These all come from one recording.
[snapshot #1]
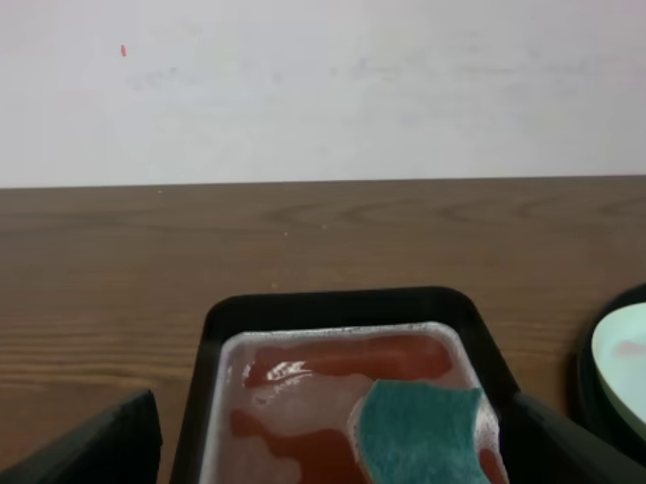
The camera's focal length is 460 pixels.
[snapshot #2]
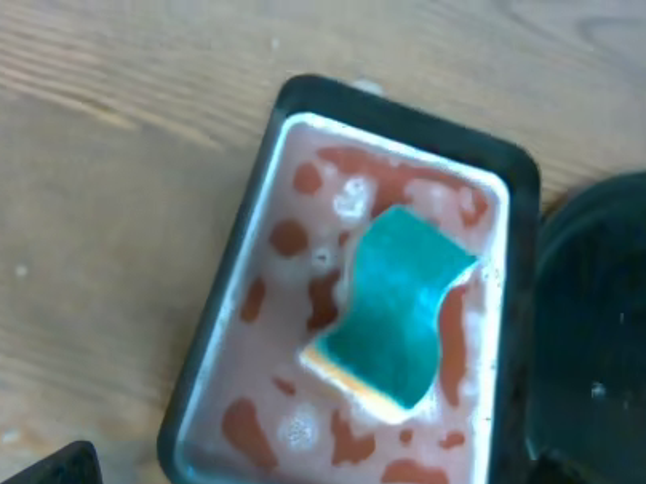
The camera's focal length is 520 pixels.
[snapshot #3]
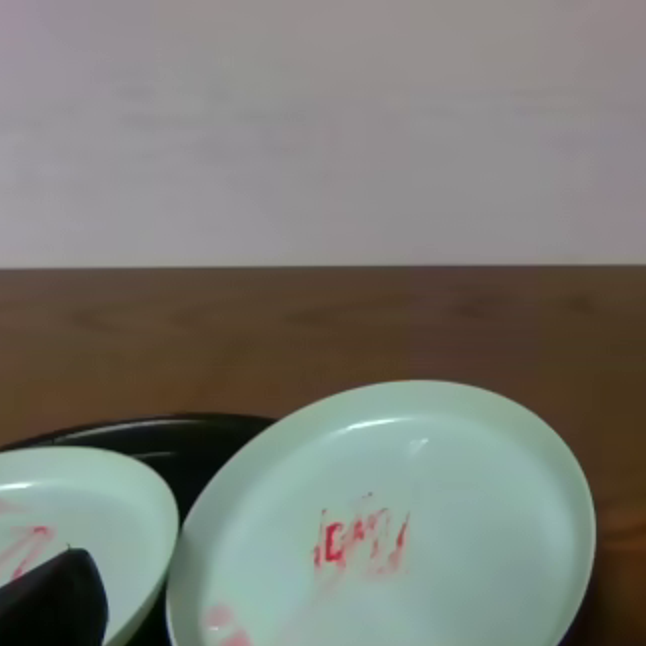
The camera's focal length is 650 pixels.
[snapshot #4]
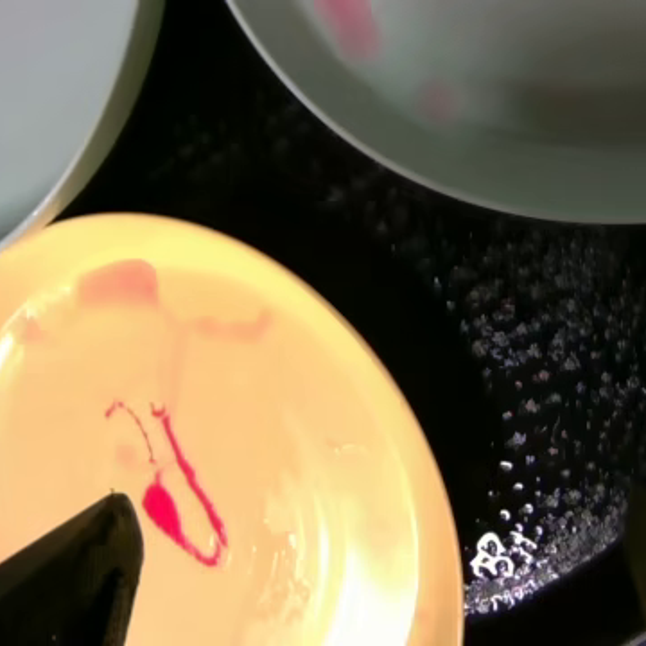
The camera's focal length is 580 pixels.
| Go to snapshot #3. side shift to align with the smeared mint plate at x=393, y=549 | left 0.6 centimetres |
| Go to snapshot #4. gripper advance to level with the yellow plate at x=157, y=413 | 7.2 centimetres |
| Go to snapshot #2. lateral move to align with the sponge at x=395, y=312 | right 4.6 centimetres |
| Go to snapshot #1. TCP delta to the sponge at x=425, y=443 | right 5.0 centimetres, down 12.2 centimetres, forward 10.0 centimetres |
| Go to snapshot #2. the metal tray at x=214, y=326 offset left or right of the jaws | left 5.7 centimetres |
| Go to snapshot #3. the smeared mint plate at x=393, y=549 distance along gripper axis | 15.1 centimetres |
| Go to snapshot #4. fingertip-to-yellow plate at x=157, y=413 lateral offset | left 6.2 centimetres |
